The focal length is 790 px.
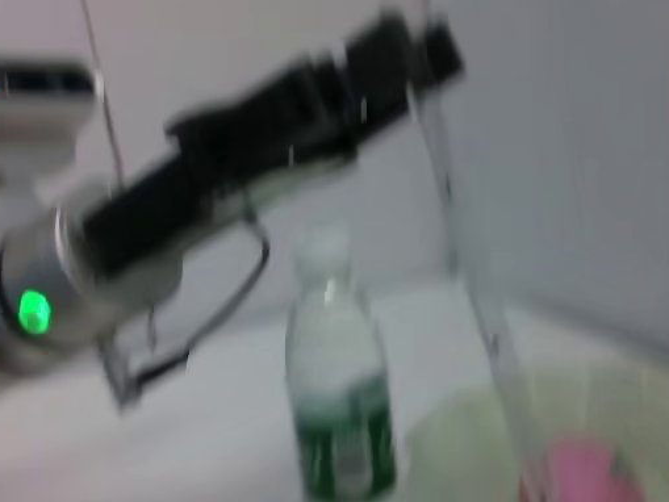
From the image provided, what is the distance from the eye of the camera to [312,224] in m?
0.90

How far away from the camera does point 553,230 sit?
2.519 ft

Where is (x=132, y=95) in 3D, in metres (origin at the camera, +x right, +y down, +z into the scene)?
(-0.200, -0.154, 0.811)

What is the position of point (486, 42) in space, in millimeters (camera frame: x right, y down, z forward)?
(155, -211, 810)

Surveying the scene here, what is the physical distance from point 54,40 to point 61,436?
1.212 feet

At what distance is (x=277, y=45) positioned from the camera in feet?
2.78

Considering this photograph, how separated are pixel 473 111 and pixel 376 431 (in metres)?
0.49

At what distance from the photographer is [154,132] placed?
2.708 ft

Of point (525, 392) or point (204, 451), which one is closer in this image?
point (525, 392)

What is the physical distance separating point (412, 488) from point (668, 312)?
0.34m

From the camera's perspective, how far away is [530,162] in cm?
78.2

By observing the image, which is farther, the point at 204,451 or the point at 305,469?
the point at 204,451

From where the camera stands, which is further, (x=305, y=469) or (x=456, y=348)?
(x=456, y=348)

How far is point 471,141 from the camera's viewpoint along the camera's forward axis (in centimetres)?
87.1

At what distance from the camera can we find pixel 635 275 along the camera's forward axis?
678 mm

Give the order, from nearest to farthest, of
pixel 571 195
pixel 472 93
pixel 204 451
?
pixel 204 451 < pixel 571 195 < pixel 472 93

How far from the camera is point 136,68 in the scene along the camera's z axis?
80.7cm

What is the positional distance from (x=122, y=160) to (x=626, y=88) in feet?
1.59

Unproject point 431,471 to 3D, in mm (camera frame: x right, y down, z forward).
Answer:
(56, 128, 456)

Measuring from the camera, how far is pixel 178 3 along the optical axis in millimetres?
808

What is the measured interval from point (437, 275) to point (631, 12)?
41.4cm

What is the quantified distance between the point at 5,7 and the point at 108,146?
15.1 cm

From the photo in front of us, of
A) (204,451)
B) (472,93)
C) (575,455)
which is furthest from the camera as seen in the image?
(472,93)
